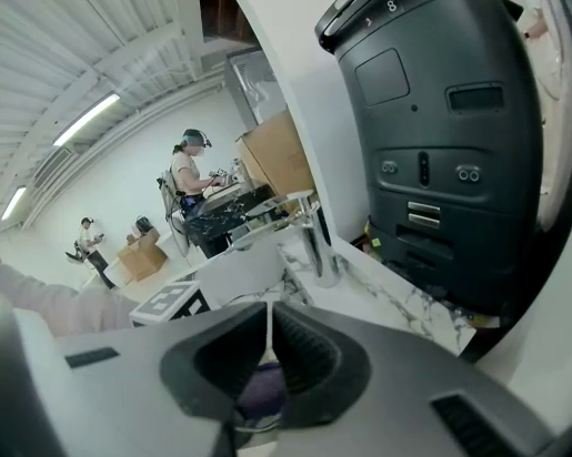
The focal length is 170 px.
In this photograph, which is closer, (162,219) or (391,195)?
(391,195)

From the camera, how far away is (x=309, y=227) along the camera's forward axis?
23.9 centimetres

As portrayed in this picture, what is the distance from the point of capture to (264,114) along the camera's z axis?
1.28 m

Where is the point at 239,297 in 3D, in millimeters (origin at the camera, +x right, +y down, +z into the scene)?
(-141, 217, 489)

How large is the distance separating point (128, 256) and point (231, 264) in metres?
3.22

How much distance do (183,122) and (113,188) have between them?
1948 mm

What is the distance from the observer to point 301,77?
0.54 metres

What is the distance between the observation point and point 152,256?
2461mm

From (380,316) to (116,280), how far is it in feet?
13.78

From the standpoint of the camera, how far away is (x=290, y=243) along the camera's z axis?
17.99 inches

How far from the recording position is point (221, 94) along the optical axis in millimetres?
2472

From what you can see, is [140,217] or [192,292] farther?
[140,217]

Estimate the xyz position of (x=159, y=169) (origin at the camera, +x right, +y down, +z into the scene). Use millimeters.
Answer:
(-2368, -1112, 2527)

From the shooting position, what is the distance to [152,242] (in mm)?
2569

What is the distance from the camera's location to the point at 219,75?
6.865ft

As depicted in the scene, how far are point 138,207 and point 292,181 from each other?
3436 millimetres

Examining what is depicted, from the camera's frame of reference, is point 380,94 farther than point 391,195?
No
